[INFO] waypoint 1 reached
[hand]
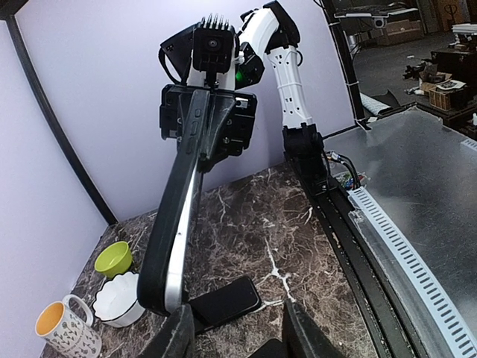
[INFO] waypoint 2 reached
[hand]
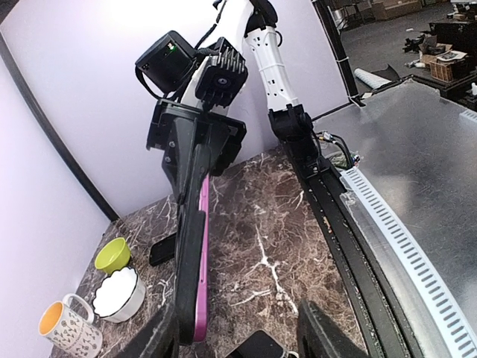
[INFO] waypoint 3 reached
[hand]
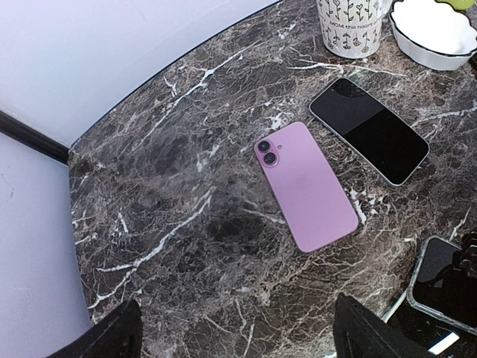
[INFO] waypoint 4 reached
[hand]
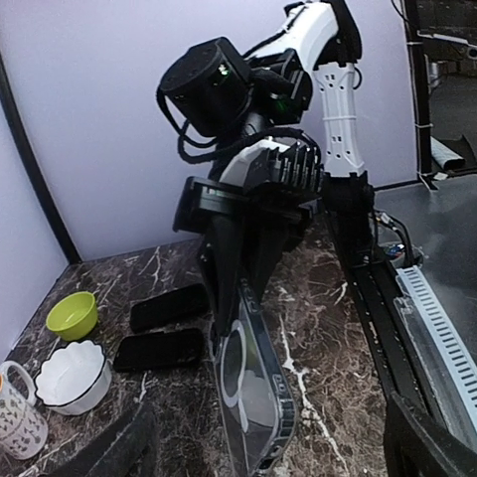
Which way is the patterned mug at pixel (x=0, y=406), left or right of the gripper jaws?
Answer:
Left.
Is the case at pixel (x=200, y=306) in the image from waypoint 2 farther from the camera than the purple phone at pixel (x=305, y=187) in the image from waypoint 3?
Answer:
No.
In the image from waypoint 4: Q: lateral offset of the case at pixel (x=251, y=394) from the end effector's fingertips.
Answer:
Left by 1 centimetre.
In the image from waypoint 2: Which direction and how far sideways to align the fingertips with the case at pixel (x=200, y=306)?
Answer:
Left by 2 centimetres.
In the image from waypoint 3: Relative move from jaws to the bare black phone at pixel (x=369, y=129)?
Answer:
Right by 15 centimetres, up by 3 centimetres and forward by 20 centimetres.
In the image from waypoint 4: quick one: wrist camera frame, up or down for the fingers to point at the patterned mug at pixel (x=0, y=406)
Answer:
Down.
